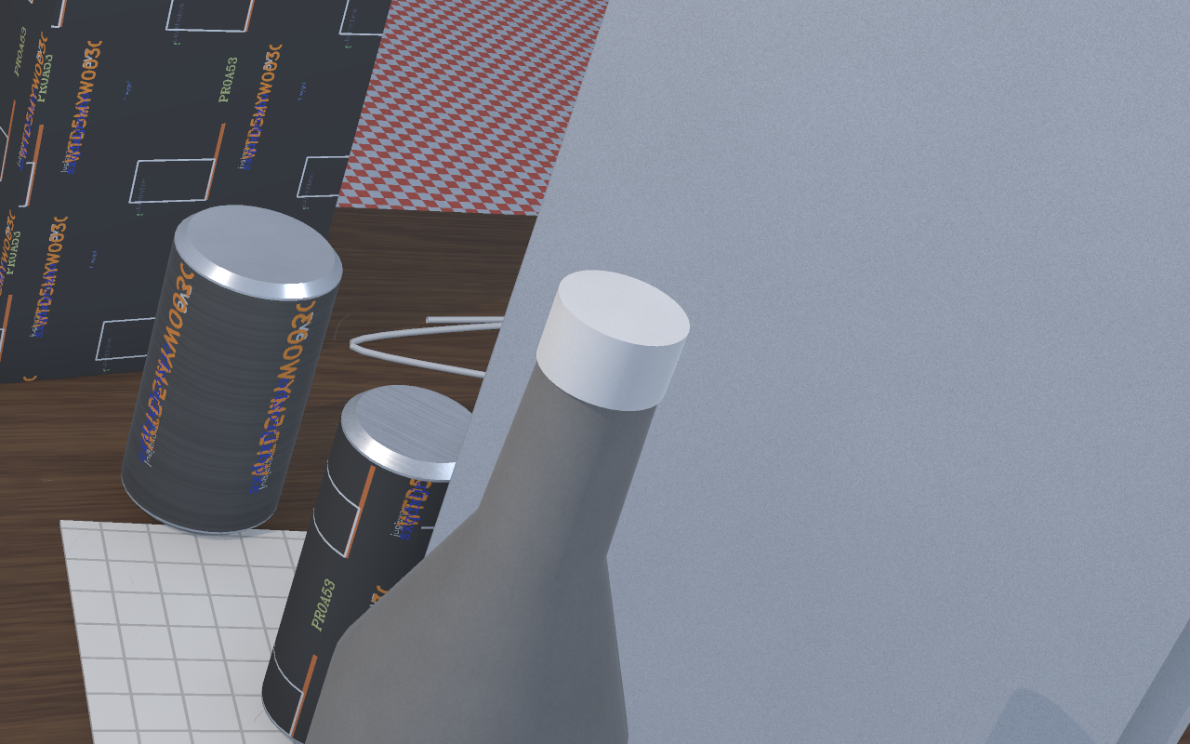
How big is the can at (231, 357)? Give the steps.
True span ~ 13.4 cm
Edge pixels: (188, 532), (269, 210)
Span in the image = sqrt((269 - 188)**2 + (532 - 210)**2) = 332 px
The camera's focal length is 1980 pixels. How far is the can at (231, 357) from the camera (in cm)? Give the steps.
Depth = focal length * true span / span in the image = 1980 * 13.4 / 332 = 79.9 cm
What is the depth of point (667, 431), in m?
0.571
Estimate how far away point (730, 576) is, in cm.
57.9
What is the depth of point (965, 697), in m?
0.559
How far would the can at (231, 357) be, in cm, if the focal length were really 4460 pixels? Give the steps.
Depth = focal length * true span / span in the image = 4460 * 13.4 / 332 = 180.0 cm
